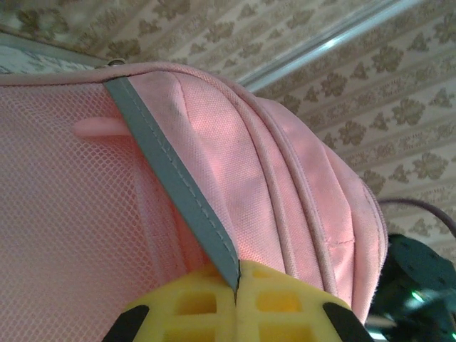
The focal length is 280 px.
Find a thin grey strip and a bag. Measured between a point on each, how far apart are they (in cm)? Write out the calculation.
Thin grey strip: at (172, 172), depth ≈ 7.5 cm
Bag: at (94, 233), depth ≈ 8.1 cm
Gap across the image ≈ 3.0 cm
Depth gap = 8.1 − 7.5 = 0.6 cm
Straight-line distance = √(gap across the image² + depth gap²) = √(3.0² + 0.6²) = 3.1 cm
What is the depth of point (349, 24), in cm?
69.5
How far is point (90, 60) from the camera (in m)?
0.490
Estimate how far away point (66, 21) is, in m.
0.413
